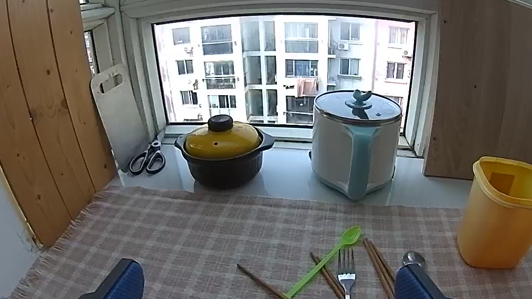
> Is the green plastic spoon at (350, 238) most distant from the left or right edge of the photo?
left
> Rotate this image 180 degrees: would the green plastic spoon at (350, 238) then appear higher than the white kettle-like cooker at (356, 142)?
yes
